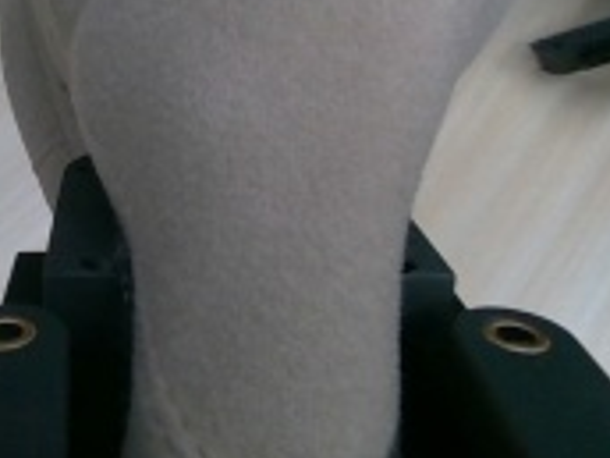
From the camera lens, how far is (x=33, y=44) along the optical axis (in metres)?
0.10

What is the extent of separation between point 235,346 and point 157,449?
0.01 meters

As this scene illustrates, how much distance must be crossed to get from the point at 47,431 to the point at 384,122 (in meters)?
0.04

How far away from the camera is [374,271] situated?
78 mm

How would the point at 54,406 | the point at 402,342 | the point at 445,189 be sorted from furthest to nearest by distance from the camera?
the point at 445,189 → the point at 402,342 → the point at 54,406

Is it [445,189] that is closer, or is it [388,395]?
[388,395]

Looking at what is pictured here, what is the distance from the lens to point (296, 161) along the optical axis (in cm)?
7.6

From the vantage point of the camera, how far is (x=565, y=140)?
1.211ft

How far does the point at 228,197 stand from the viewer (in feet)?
0.25

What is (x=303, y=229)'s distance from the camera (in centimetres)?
7.6

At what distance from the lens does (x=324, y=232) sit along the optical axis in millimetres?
76

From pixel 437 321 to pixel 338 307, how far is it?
14 mm

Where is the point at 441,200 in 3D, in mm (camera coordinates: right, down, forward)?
(55, -13, 343)

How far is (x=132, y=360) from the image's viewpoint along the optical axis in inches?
3.08

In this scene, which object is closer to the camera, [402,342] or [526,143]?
[402,342]

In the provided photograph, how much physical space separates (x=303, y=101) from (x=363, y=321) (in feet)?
0.07

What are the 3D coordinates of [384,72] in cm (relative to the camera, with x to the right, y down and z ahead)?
(0.8, -1.6, 7.9)

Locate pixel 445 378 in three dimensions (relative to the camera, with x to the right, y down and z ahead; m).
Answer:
(0.013, 0.014, 0.078)

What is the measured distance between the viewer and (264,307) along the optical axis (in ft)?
0.25

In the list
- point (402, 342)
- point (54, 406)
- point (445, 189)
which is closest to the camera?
point (54, 406)

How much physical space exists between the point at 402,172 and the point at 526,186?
0.29 m

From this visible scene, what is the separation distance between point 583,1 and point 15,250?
30.0cm
